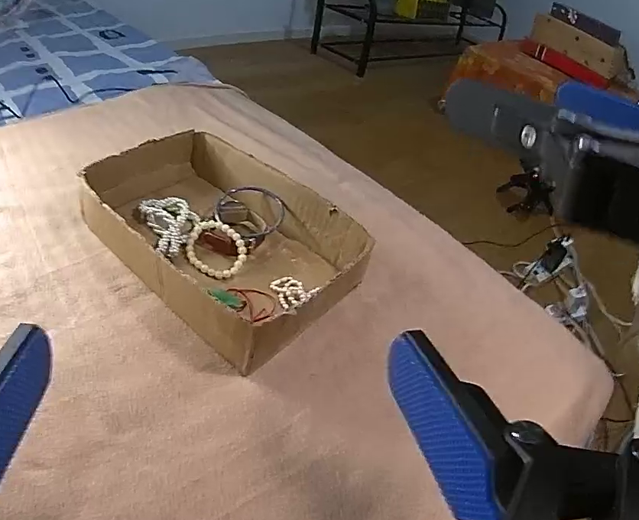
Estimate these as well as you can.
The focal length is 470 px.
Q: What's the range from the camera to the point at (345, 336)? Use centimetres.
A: About 43 centimetres.
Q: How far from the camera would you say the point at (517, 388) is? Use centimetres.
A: 43 centimetres or so.
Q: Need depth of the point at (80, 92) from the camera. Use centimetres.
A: Approximately 71 centimetres.
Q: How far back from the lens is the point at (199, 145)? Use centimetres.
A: The camera is 53 centimetres from the point at (199, 145).
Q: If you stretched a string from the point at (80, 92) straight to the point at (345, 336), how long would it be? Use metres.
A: Close to 0.63 metres.
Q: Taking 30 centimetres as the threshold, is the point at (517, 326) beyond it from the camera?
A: Yes
